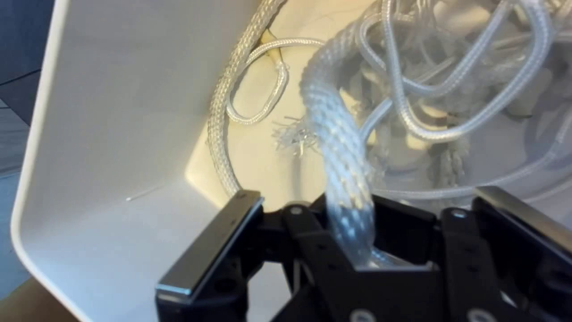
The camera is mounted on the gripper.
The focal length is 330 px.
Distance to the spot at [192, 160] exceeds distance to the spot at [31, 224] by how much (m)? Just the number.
0.108

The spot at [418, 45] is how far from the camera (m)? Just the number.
0.223

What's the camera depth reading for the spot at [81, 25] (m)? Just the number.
0.172

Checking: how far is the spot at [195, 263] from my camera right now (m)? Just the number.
0.097

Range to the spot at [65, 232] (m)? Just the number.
0.236

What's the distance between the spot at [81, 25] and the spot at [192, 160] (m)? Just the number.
0.172

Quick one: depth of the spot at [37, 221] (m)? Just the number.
0.223

